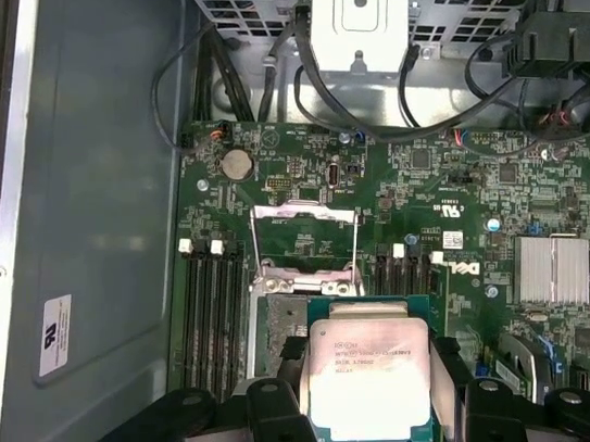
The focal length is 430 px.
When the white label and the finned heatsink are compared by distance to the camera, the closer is the white label.
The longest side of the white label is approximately 3.0 cm.
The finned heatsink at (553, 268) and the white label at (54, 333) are 27.2 cm apart.
